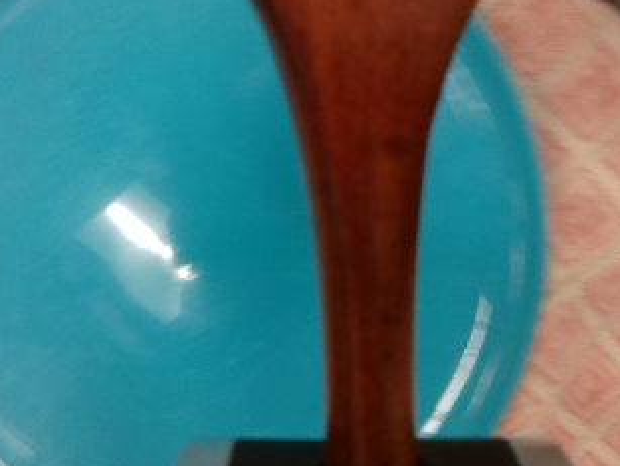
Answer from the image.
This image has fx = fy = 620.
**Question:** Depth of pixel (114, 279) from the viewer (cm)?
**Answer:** 16.1

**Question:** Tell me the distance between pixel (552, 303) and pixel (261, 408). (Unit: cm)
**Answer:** 7.7

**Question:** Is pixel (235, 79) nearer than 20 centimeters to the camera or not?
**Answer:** Yes

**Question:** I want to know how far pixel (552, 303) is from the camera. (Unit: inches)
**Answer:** 5.9

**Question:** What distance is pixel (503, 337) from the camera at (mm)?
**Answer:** 151

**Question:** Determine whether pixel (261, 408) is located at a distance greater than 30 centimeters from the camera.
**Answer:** No

